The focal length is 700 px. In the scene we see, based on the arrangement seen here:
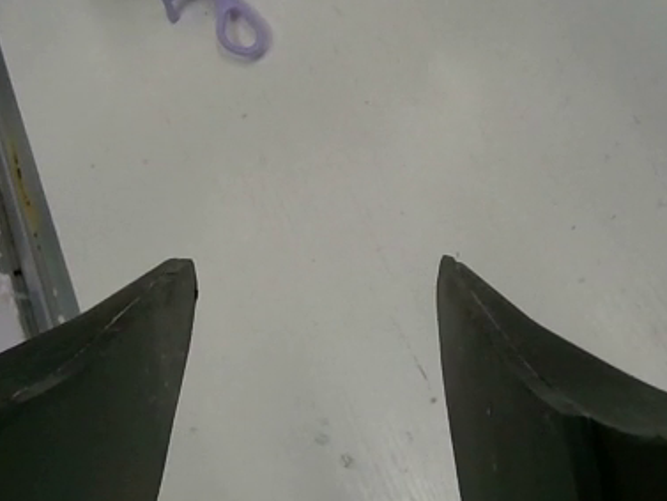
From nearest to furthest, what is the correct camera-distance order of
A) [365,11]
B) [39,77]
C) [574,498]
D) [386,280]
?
1. [574,498]
2. [386,280]
3. [365,11]
4. [39,77]

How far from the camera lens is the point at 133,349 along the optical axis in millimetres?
111

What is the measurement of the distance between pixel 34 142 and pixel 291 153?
0.18 m

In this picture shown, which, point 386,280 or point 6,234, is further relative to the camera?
point 6,234

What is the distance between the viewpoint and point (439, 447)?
30.7 cm

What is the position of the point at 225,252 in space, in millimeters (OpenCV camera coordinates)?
(-57, 0, 369)

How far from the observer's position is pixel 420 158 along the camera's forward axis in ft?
1.12

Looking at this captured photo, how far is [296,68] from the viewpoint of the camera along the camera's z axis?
0.38 meters

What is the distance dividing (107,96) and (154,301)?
338 mm

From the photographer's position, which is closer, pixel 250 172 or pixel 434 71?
pixel 434 71

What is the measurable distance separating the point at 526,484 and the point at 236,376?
279mm

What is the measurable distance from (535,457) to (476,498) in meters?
0.04

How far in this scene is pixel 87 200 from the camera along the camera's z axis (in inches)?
16.18

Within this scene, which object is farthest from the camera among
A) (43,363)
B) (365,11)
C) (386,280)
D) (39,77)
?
(39,77)

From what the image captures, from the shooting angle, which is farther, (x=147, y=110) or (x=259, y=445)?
(x=147, y=110)

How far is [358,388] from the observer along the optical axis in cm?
32.6

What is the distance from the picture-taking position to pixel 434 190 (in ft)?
1.10

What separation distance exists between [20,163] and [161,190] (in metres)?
0.12

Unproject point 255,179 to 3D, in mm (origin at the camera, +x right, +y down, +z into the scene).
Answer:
(-42, -39, 373)

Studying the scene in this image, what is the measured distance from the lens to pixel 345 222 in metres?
0.35

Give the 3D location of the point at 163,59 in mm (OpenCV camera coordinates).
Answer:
(-104, -117, 417)

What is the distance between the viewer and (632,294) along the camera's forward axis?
29.3 cm

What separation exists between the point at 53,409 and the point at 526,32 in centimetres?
31.2
